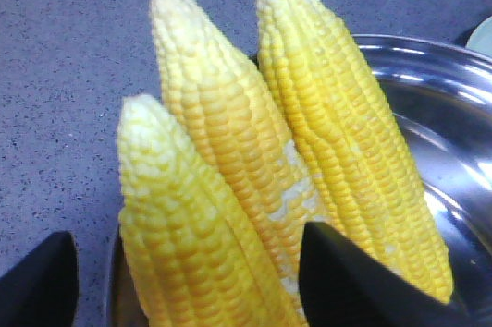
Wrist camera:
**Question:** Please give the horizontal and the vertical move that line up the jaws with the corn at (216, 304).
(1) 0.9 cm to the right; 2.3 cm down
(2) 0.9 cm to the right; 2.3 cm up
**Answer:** 1

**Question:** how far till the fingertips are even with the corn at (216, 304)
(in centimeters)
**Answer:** 0.8 cm

